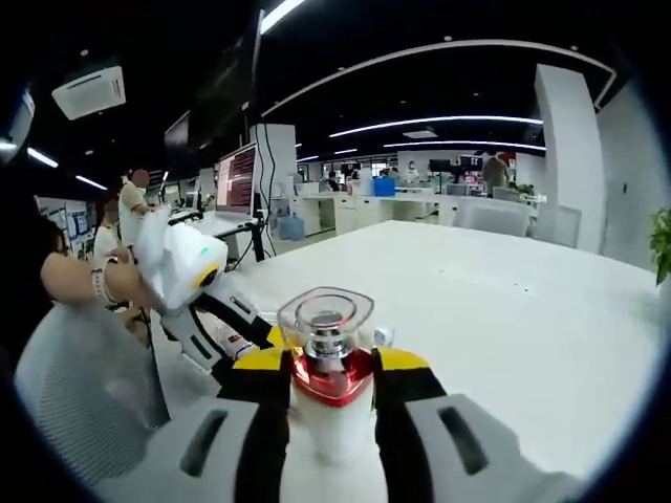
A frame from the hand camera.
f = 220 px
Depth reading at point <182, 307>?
6.2 in
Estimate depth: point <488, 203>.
39.0 in
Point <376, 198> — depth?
107.0 in
